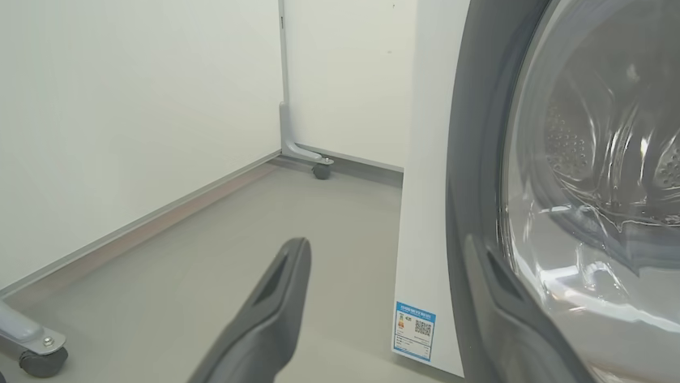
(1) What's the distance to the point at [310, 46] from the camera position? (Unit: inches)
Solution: 44 in.
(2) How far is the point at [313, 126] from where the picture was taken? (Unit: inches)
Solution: 48 in.
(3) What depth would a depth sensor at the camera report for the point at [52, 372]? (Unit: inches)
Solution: 24 in.
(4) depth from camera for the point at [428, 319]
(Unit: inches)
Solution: 22 in.
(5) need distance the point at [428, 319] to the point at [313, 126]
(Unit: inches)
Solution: 31 in.
